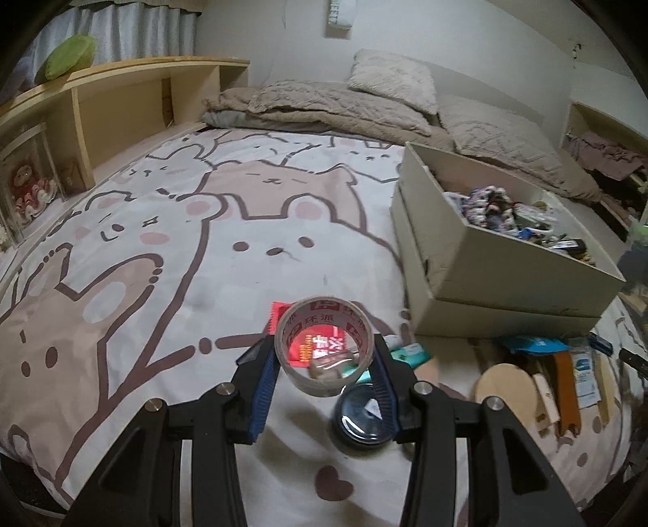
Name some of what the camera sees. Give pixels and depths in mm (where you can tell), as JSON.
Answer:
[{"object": "round dark lid", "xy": [361, 418], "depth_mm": 143}, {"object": "bedspread", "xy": [162, 251], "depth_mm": 257}, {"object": "green cushion", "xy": [69, 61]}, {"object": "wooden disc", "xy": [506, 387], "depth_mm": 148}, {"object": "cream container", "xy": [506, 276], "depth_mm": 159}, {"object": "red packet", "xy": [314, 345], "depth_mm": 197}]

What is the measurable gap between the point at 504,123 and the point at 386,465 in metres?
1.263

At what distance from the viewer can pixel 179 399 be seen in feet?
0.470

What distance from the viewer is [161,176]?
417 mm

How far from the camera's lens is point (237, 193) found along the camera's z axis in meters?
0.391

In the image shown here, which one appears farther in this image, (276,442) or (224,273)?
(224,273)

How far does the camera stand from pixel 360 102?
28.64 inches

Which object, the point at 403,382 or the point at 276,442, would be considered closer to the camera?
the point at 403,382

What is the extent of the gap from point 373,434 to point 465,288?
129 mm

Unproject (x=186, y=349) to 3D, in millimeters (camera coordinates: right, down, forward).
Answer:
(-110, 58, 175)

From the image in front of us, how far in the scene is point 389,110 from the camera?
2.409ft

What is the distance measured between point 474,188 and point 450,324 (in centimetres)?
28.2

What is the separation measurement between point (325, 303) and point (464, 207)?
20.5 centimetres

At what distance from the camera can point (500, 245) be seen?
0.143m

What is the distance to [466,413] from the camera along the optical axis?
0.208ft

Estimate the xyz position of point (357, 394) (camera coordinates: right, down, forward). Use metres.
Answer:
(0.025, 0.080, 0.156)

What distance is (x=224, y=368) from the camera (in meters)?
0.171
